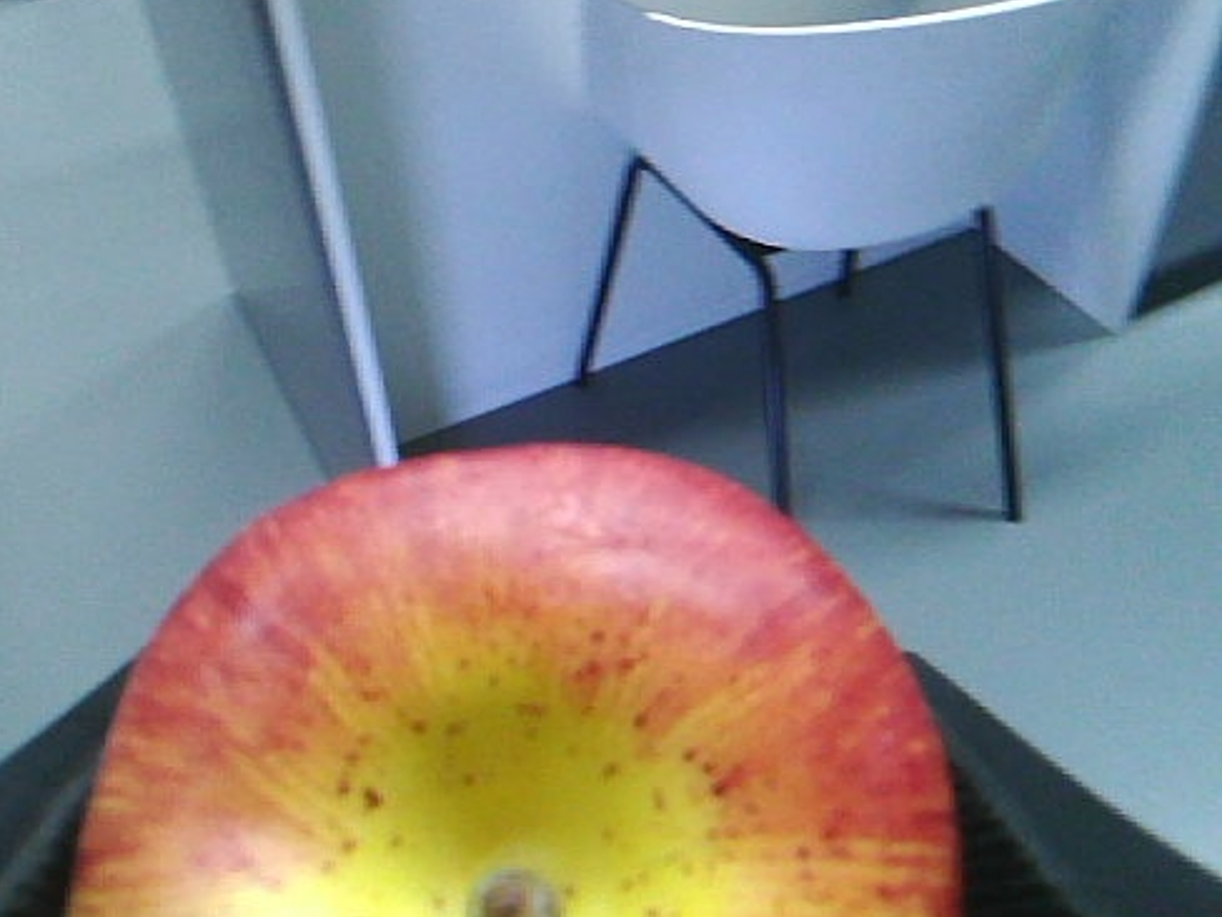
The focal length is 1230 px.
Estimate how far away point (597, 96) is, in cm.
144.5
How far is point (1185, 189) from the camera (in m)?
1.740
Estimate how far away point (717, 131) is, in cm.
120.7
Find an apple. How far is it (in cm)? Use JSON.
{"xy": [519, 767], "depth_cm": 9.0}
